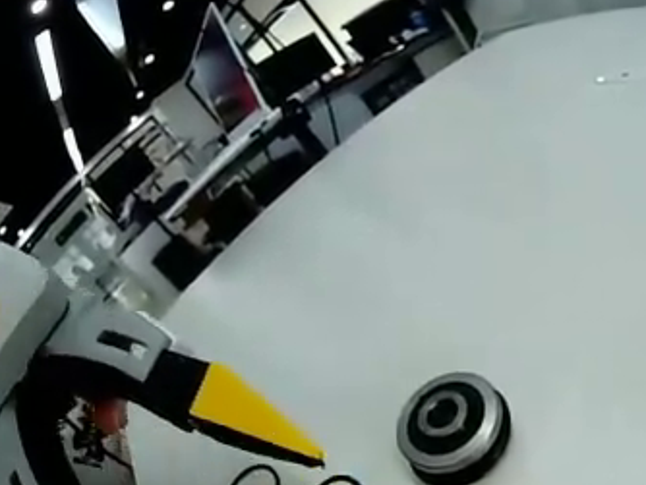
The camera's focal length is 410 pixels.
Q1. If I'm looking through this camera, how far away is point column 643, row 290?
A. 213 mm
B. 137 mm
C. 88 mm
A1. B.

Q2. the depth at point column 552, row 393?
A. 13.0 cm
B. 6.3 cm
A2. A.

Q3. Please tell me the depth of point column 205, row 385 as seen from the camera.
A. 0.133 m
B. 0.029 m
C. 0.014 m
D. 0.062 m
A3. A.

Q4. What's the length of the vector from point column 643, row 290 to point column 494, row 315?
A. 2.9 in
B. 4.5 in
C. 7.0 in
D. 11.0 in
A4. A.

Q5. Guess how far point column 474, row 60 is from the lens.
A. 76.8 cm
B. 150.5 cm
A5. A.

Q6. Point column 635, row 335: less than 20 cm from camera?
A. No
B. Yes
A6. B.

